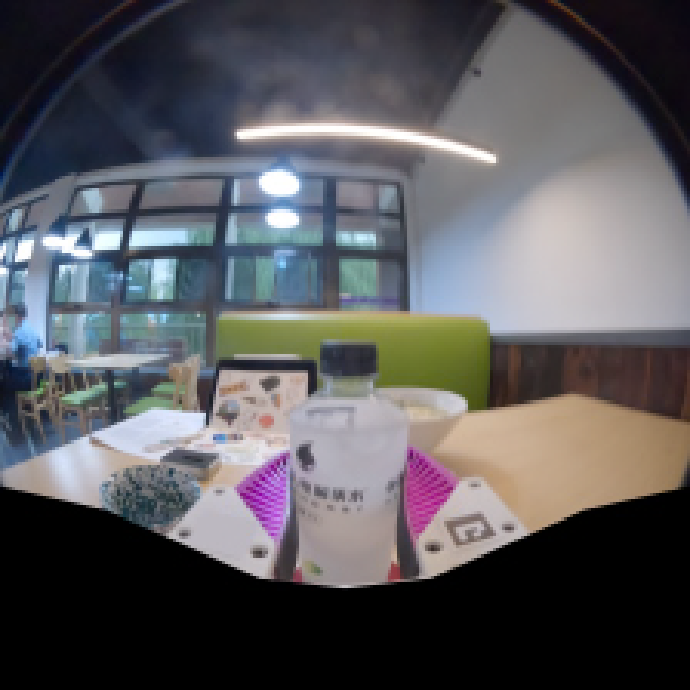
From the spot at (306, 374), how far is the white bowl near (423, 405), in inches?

13.1 inches

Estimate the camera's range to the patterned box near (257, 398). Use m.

0.598 metres

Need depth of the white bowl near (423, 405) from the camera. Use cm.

41.5 centimetres

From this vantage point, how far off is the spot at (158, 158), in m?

2.100 metres

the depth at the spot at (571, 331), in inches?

41.1 inches

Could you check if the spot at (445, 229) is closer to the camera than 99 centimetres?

no

